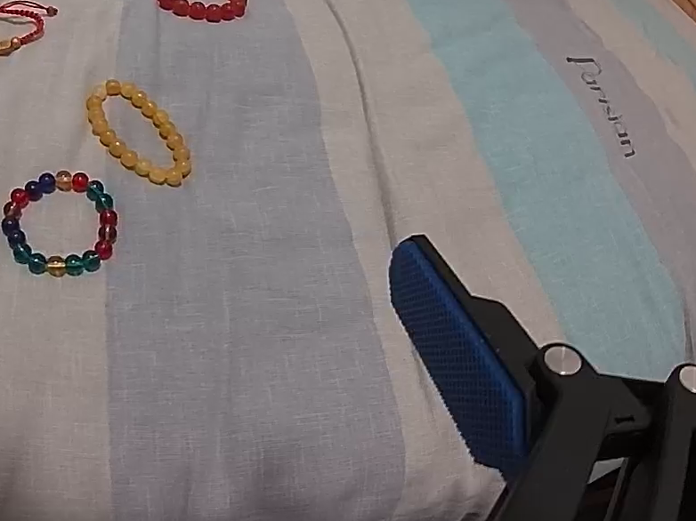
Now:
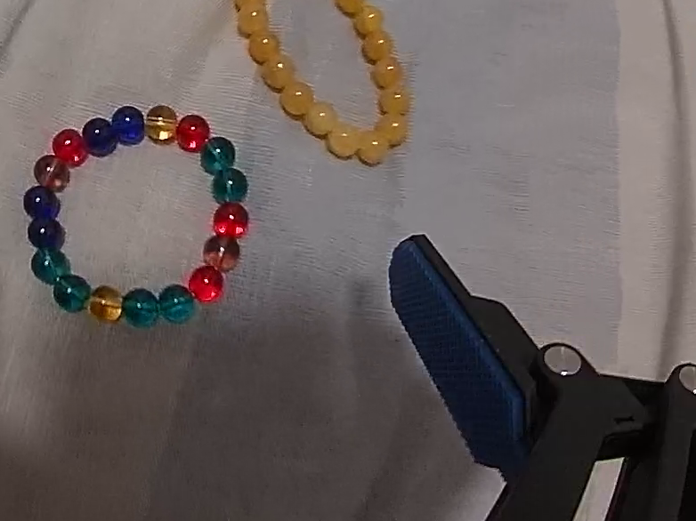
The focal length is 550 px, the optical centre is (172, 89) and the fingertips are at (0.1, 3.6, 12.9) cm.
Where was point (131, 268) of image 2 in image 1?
[64, 249]
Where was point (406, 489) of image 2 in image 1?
[246, 332]
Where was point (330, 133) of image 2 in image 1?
[150, 173]
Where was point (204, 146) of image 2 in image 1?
[87, 187]
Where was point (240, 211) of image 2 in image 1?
[113, 214]
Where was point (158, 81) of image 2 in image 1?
[60, 161]
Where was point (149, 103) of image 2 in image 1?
[56, 170]
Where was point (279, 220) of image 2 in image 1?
[133, 215]
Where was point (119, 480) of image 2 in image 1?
[86, 355]
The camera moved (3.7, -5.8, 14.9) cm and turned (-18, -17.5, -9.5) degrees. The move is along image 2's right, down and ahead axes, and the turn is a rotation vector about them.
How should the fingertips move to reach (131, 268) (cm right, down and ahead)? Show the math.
In image 1: (64, 249)
Lens distortion: small
Corrected for the turn = (64, 249) rotated by (18, 17.5, 9.5) degrees = (225, 65)
Shift in y = 65 - 268 = -203 px
Pixels from centre = 65 - 89 = -24 px
Depth = (focal length * move down - pixels from centre * move ahead) / shift = (550 * (-5.8) - (-24) * 14.9) / (-203) = (-3190 - (-357.6)) / (-203) = -2832.4 / (-203) = 14.0 cm
Right of the camera ~ -1.1 cm
Down from the camera ~ 4.7 cm
Offset = (right, down, depth) - fingertips = (-1.1, 4.7, 14.0) - (0.1, 3.6, 12.9) = (-1.2, 1.1, 1.1) cm
Is that point where the fingertips would close? maybe
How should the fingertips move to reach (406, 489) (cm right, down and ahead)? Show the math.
In image 1: (246, 332)
Lens distortion: too large to triangulate
Estimated depth ~ 11.2 cm
Right of the camera ~ 6.5 cm
Down from the camera ~ 11.1 cm
Offset = (right, down, depth) - fingertips = (6.5, 11.1, 11.2) - (0.1, 3.6, 12.9) = (6.4, 7.5, -1.7) cm
Is that point where the fingertips would close? no
